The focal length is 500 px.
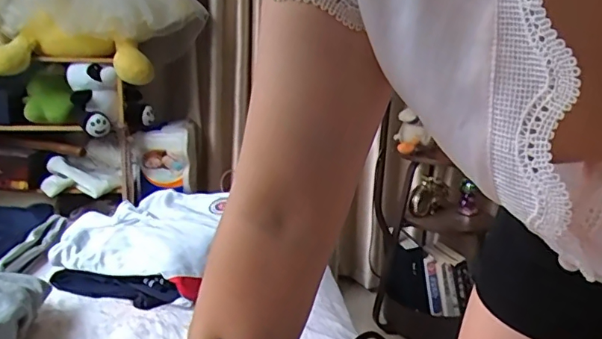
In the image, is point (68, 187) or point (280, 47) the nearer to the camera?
point (68, 187)

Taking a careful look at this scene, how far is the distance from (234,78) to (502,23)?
1.424 m

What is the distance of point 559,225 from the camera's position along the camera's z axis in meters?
0.207

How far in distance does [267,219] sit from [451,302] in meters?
1.351

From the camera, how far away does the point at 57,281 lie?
0.832 metres

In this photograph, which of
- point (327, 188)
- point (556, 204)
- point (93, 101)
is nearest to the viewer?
point (556, 204)

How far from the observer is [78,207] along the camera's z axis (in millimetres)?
1441

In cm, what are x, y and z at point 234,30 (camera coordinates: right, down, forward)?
(-20.3, -42.6, 154.6)

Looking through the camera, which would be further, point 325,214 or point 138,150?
point 138,150

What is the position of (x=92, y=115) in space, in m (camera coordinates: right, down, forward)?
(-0.538, -0.140, 1.298)

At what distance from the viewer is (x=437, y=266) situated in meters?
1.488

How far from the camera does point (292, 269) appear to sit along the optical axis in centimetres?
31.1

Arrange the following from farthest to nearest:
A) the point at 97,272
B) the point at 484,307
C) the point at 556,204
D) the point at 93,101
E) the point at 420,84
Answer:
the point at 93,101 > the point at 97,272 > the point at 484,307 > the point at 420,84 > the point at 556,204

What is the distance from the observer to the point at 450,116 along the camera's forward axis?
0.231m

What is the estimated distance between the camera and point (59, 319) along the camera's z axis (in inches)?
29.59

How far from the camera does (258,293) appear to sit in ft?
1.004

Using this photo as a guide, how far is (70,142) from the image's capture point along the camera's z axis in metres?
1.433

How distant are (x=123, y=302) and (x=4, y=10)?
2.682 feet

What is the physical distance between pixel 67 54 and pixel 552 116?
126.6 cm

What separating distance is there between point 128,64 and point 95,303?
2.310 ft

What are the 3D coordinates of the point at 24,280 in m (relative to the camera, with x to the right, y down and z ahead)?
(-0.389, 0.156, 0.708)

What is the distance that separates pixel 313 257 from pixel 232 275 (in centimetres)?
5.1

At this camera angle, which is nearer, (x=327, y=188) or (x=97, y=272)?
(x=327, y=188)
